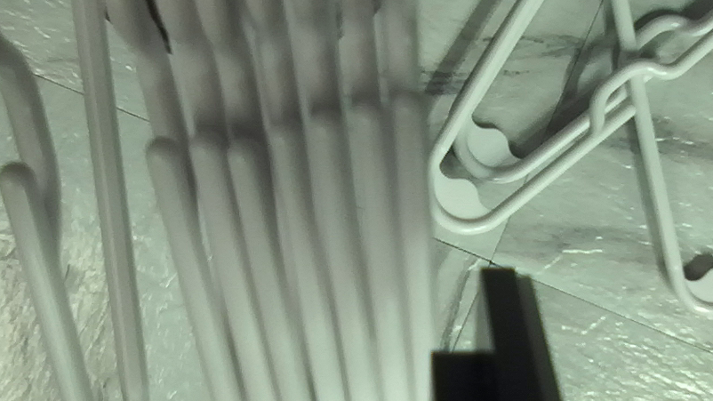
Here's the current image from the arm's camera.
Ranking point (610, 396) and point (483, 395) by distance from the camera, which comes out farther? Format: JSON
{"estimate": "point (610, 396)"}
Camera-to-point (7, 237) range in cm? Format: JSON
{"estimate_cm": 39.2}
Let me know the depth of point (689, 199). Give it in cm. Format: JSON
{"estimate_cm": 38.8}
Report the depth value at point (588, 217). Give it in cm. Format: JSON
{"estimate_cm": 38.9}
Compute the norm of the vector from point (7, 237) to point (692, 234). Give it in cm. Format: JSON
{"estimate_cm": 27.2}
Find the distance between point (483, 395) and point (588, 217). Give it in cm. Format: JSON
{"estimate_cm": 27.4}
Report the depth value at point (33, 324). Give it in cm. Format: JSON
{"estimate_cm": 39.5}
